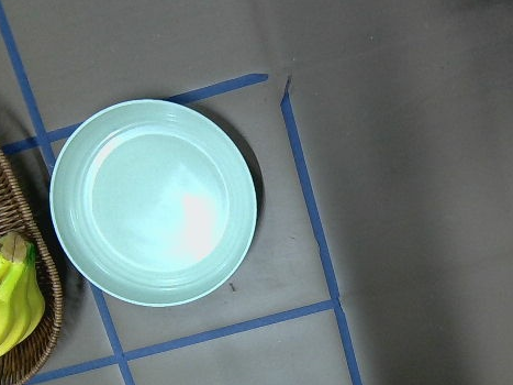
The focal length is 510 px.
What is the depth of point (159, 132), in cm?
48.8
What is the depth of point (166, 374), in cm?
53.9
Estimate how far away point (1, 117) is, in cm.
49.0
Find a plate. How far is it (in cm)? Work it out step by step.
Position in the image: (153, 198)
Endpoints: (78, 128), (228, 278)
Span in the image = √((228 - 78)² + (278 - 128)²) = 212 px
Physical span ≈ 19.6 cm
Depth = focal length · physical span / span in the image = 510 · 19.6 / 212 = 47.2 cm
